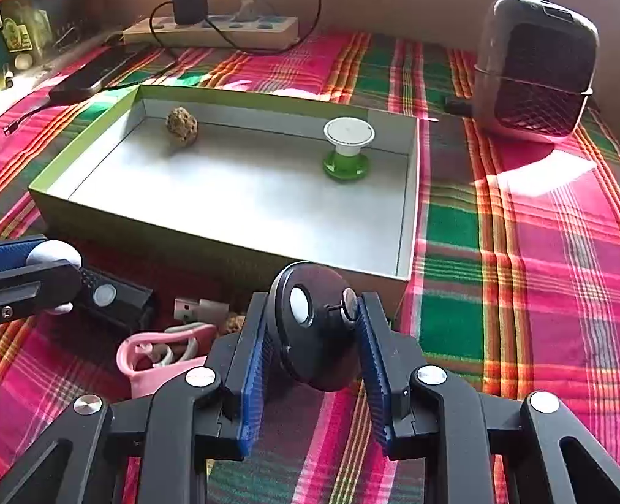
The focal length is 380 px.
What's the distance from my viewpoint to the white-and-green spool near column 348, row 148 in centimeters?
approx. 24.5 cm
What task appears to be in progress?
The gripper appears to be moving small objects between the table and the open box.
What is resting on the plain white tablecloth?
The tablecloth is not plain white but a multicoloured plaid, and it holds a shallow open box, a grey device and various small items.
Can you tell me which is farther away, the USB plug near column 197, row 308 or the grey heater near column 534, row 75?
the grey heater
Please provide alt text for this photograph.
A two-fingered gripper holds a dark, rounded object in front of a shallow open box on a brightly coloured plaid tablecloth.
